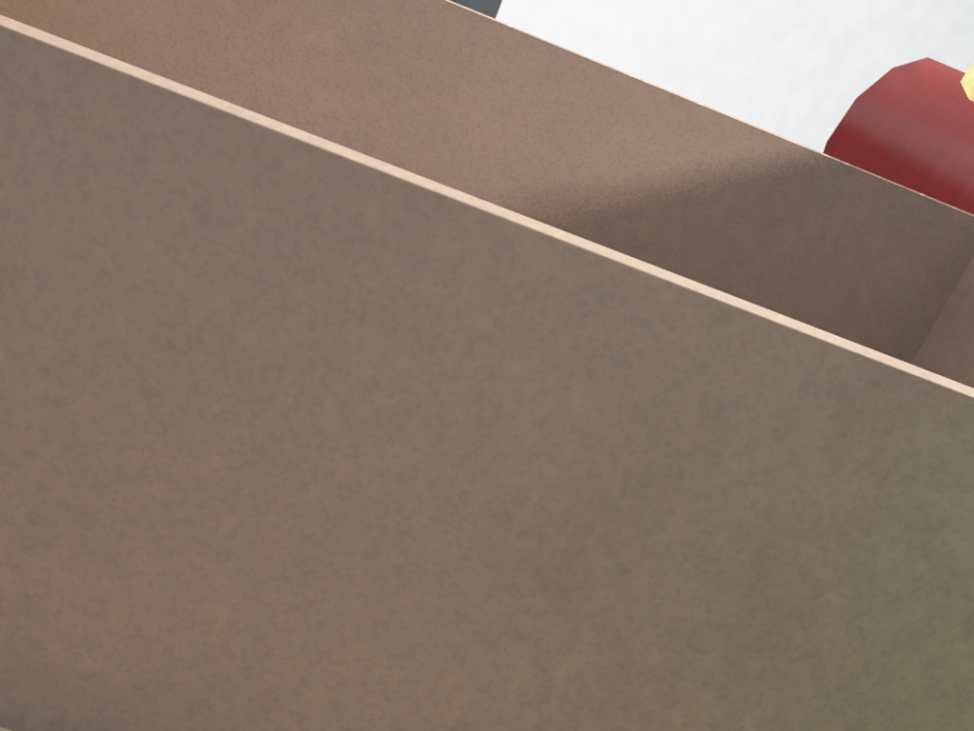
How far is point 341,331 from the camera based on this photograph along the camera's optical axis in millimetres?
177

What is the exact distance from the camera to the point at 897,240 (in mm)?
436

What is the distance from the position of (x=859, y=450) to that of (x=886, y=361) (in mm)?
15

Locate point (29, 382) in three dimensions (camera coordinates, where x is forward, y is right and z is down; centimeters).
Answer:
(18.0, -7.1, 0.3)

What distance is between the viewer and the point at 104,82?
16.2 centimetres

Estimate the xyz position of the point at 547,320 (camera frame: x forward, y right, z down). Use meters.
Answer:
(0.176, 0.009, -0.007)

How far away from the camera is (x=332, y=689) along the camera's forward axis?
20.3cm

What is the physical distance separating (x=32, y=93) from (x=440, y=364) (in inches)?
2.77

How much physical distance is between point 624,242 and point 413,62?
4.04 inches

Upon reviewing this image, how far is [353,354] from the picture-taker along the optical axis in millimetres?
178

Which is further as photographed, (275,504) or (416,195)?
(275,504)

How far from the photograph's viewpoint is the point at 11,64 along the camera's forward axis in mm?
161

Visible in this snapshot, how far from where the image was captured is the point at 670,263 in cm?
43.9

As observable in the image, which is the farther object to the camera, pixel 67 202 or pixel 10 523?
pixel 10 523

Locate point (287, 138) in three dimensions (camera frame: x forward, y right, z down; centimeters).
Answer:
(16.5, -2.9, -3.2)

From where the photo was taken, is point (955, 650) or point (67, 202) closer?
point (67, 202)

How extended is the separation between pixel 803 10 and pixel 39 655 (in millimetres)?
3278

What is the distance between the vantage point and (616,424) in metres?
0.18

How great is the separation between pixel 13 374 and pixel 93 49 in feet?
0.86

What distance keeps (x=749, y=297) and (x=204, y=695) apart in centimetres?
29.7

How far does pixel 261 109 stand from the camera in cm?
41.6
